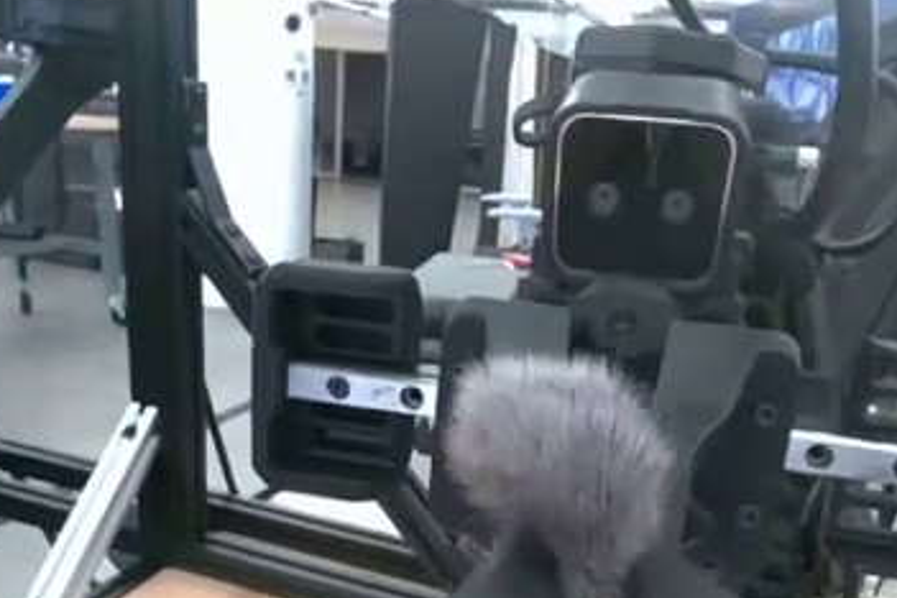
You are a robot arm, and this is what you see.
From what the wrist cam shows, up or down to be dead-on the grey bristle tuft?
up
